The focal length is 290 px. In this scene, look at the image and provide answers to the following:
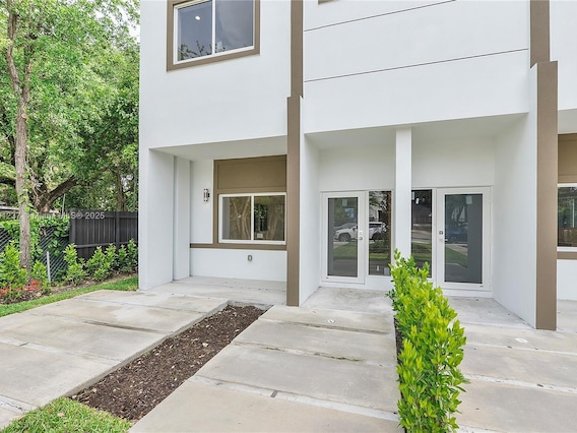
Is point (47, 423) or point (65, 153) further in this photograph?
point (65, 153)

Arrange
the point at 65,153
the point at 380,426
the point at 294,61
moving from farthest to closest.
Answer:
the point at 65,153, the point at 294,61, the point at 380,426

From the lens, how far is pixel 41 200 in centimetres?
1295

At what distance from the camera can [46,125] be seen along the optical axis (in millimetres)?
8595

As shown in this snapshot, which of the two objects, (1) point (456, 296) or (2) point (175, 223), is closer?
(1) point (456, 296)

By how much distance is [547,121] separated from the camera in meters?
3.85

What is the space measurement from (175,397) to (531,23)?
21.7ft

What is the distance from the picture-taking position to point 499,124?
15.2ft

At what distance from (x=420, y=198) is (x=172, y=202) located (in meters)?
5.72

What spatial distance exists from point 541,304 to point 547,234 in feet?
3.25

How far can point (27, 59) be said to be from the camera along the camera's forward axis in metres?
6.76

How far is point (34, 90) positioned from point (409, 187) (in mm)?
8703

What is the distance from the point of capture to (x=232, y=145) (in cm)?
609

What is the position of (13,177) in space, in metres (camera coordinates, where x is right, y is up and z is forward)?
(-11.68, 1.66, 12.65)

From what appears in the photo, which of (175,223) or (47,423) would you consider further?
(175,223)

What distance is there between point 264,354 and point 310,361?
0.56 m

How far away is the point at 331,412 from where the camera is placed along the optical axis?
7.84ft

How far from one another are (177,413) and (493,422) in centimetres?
256

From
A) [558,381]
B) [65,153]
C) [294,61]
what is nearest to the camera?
[558,381]

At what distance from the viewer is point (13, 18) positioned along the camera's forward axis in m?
6.48

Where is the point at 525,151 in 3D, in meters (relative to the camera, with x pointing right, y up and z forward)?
(3.59, 0.97, 4.17)

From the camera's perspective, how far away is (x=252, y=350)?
139 inches

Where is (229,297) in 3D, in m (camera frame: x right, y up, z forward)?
(-1.16, -1.60, 5.69)
